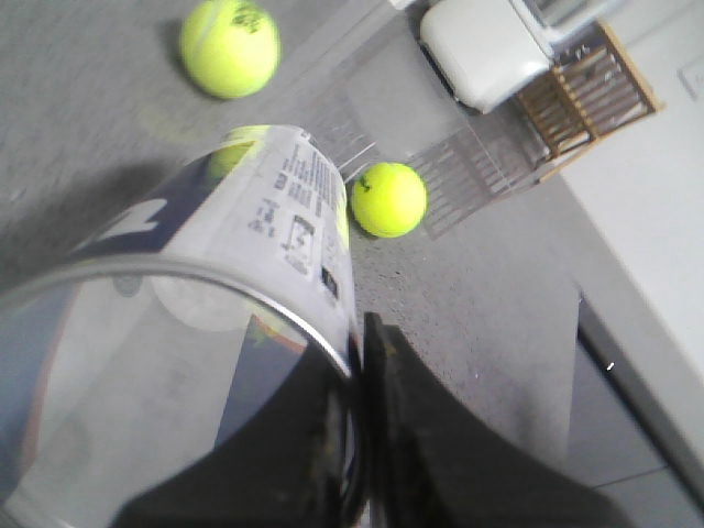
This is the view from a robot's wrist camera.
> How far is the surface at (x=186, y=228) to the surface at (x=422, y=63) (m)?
0.887 m
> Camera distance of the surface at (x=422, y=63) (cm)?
93.1 cm
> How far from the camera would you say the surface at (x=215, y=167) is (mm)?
160 mm
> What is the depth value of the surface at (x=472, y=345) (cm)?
54.0 cm
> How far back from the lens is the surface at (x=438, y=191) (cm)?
68.3 cm
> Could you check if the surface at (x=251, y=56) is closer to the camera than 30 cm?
no
